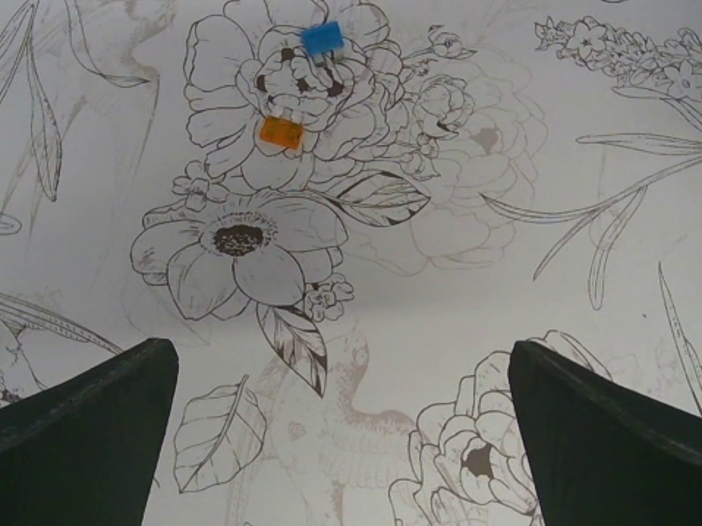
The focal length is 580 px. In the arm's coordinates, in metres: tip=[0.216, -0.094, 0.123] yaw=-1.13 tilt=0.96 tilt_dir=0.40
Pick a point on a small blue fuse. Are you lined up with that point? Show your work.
Small blue fuse: pixel (323, 38)
Spot straight below the gripper: (322, 340)
Error right in the image ~ 0.001 m
Error up in the image ~ 0.145 m
Image right, in the arm's axes = (cos(yaw), sin(yaw)) = (cos(-1.13), sin(-1.13)) = (0.427, -0.904)
Image up, in the arm's axes = (-sin(yaw), cos(yaw)) = (0.904, 0.427)
Move = error right * image right + error up * image up = 0.001 * (0.427, -0.904) + 0.145 * (0.904, 0.427) = (0.132, 0.061) m
Target = tip + move = (0.216, -0.094) + (0.132, 0.061) = (0.348, -0.033) m
Distance to move = sqrt(0.132**2 + 0.061**2) = 0.145 m
Lined up (within 0.02 m)? 0.145 >= 0.02, so no
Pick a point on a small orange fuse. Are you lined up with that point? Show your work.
Small orange fuse: pixel (280, 132)
Spot straight below the gripper: (322, 340)
Error right in the image ~ -0.019 m
Error up in the image ~ 0.100 m
Image right, in the arm's axes = (cos(yaw), sin(yaw)) = (cos(-1.13), sin(-1.13)) = (0.427, -0.904)
Image up, in the arm's axes = (-sin(yaw), cos(yaw)) = (0.904, 0.427)
Move = error right * image right + error up * image up = -0.019 * (0.427, -0.904) + 0.100 * (0.904, 0.427) = (0.082, 0.060) m
Target = tip + move = (0.216, -0.094) + (0.082, 0.060) = (0.298, -0.034) m
Distance to move = sqrt(0.082**2 + 0.060**2) = 0.102 m
Lined up (within 0.02 m)? 0.102 >= 0.02, so no
